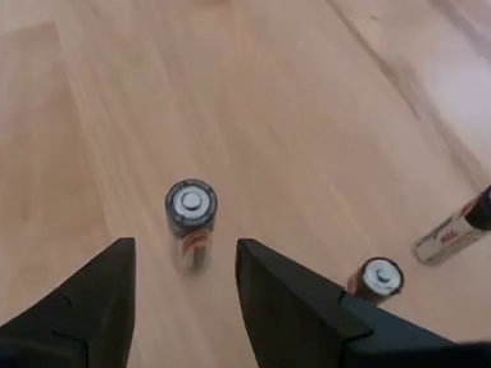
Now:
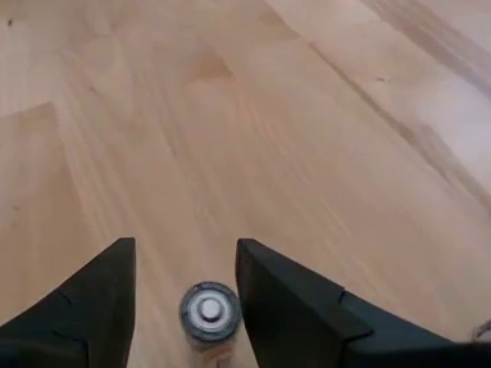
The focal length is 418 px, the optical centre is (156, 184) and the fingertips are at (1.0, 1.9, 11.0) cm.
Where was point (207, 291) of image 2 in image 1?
[190, 187]
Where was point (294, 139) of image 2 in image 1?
[284, 71]
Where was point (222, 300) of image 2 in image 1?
[202, 195]
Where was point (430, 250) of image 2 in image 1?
[391, 176]
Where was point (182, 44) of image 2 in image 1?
out of view
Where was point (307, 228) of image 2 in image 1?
[286, 153]
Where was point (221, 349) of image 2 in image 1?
[198, 235]
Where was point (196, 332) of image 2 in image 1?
[177, 218]
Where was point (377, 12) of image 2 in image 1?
out of view
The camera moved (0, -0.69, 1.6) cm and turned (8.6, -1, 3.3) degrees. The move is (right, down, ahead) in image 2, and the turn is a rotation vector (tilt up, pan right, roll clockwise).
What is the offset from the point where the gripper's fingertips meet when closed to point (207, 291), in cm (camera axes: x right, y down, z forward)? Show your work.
Match in image 1: (190, 187)
Lens distortion: small
Corrected for the turn = (190, 187) rotated by (-8.6, 1, -3.3) degrees = (200, 248)
Disparity in y = 248 - 291 = -43 px
Pixels from centre = 248 - 184 = 64 px
Depth = (focal length · move down - pixels from centre · move ahead) / disparity = (418 · (-0.69) - 64 · 1.6) / (-43) = (-288.42 - 102.4) / (-43) = -390.82 / (-43) = 9.1 cm
Right of the camera = (x - centre x) · depth / focal length = (207 - 156) · 9.1 / 418 = 1.1 cm
Down from the camera = (y - centre y) · depth / focal length = (291 - 184) · 9.1 / 418 = 2.3 cm
Offset = (right, down, depth) - fingertips = (1.1, 2.3, 9.1) - (1.0, 1.9, 11.0) = (0.1, 0.4, -1.9) cm
Between the fingers? yes
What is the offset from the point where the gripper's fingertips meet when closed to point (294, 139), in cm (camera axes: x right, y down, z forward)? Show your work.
Match in image 1: (284, 71)
Lens distortion: small
Corrected for the turn = (284, 71) rotated by (-8.6, 1, -3.3) degrees = (283, 129)
Disparity in x = 283 - 294 = -11 px
Pixels from centre = 283 - 156 = 127 px
Depth = (focal length · move right - pixels from centre · move ahead) / disparity = (418 · 0 - 127 · 1.6) / (-11) = (0 - 203.2) / (-11) = -203.2 / (-11) = 18.5 cm
Right of the camera = (x - centre x) · depth / focal length = (294 - 156) · 18.5 / 418 = 6.1 cm
Down from the camera = (y - centre y) · depth / focal length = (139 - 184) · 18.5 / 418 = -2.0 cm
Offset = (right, down, depth) - fingertips = (6.1, -2.0, 18.5) - (1.0, 1.9, 11.0) = (5.1, -3.9, 7.5) cm
Between the fingers? no
